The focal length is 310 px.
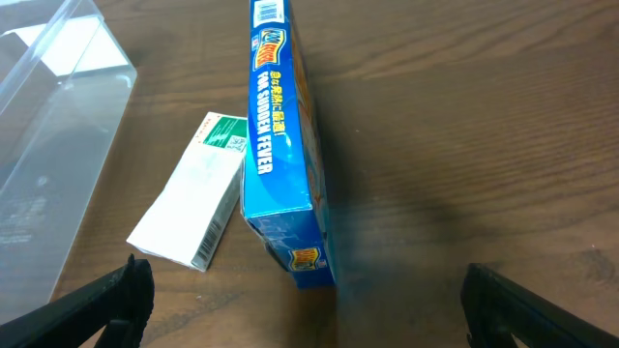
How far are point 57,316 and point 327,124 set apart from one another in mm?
228

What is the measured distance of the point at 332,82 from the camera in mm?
295

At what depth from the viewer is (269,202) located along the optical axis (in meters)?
0.117

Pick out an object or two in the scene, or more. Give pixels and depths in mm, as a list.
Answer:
- narrow blue box (282, 145): 130 mm

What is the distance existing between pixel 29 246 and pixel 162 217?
9.3cm

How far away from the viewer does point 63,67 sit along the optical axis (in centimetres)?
25.9

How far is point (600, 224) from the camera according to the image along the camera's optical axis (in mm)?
188

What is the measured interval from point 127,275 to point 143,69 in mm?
342

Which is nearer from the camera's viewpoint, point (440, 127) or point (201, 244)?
point (201, 244)

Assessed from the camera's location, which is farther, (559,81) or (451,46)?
(451,46)

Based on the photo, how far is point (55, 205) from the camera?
0.234 meters

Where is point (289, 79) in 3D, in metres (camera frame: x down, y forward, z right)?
(-0.045, 0.151, -0.008)

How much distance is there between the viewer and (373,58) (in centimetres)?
30.5

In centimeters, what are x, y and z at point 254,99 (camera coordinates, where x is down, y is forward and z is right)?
(-3.4, 14.6, -2.4)

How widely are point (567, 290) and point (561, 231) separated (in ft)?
0.118

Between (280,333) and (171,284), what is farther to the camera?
(171,284)

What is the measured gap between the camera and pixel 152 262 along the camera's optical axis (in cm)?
22.1

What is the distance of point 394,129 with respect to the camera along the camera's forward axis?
0.253 metres
